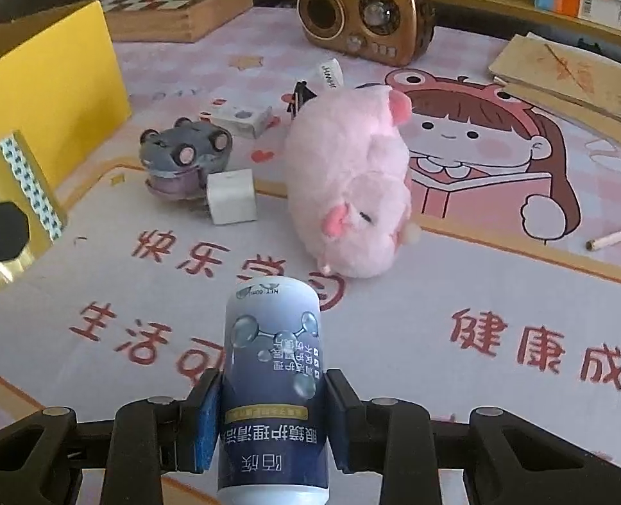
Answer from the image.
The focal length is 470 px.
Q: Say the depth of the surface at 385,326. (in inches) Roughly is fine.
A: 10 inches
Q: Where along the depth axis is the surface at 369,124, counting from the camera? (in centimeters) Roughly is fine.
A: 25 centimeters
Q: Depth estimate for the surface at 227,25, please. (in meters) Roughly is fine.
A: 0.57 meters
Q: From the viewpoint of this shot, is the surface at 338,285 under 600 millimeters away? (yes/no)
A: yes
